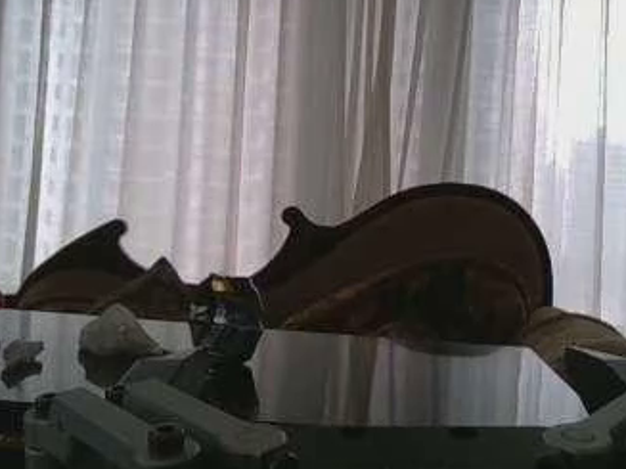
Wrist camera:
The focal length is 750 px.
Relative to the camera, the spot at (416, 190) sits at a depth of 7.6 ft.
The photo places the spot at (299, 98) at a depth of 9.6 ft.
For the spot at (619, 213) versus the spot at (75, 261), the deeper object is the spot at (619, 213).
